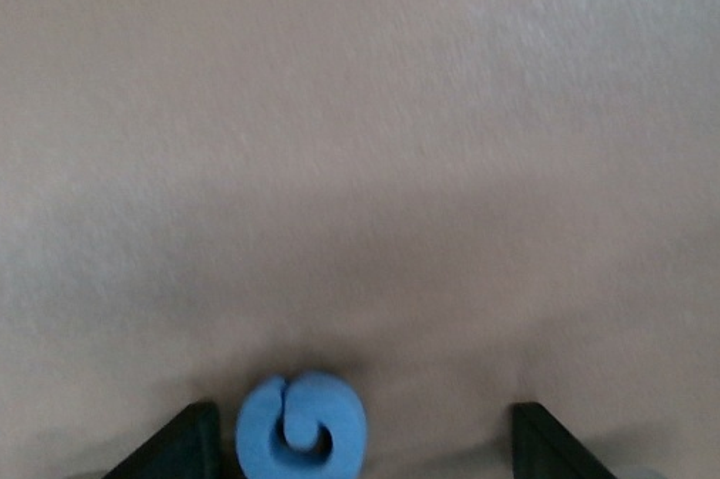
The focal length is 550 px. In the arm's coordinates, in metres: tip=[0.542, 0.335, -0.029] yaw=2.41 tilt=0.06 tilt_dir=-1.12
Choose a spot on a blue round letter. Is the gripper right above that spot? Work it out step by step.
Blue round letter: pixel (300, 439)
Going straight down, the gripper lands at: (369, 405)
Error right in the image ~ -0.014 m
Error up in the image ~ 0.006 m (as if seen from straight overhead; perspective puts the point's pixel below the landing spot)
Image right, in the arm's axes = (cos(yaw), sin(yaw)) = (cos(2.41), sin(2.41)) = (-0.744, 0.668)
Image up, in the arm's axes = (-sin(yaw), cos(yaw)) = (-0.668, -0.744)
Move = error right * image right + error up * image up = -0.014 * (-0.744, 0.668) + 0.006 * (-0.668, -0.744) = (0.006, -0.014) m
Goal = tip + move = (0.542, 0.335) + (0.006, -0.014) = (0.548, 0.321) m
Length of the move = sqrt(0.006**2 + (-0.014)**2) = 0.015 m
Lined up (within 0.02 m)? 0.015 < 0.02, so yes
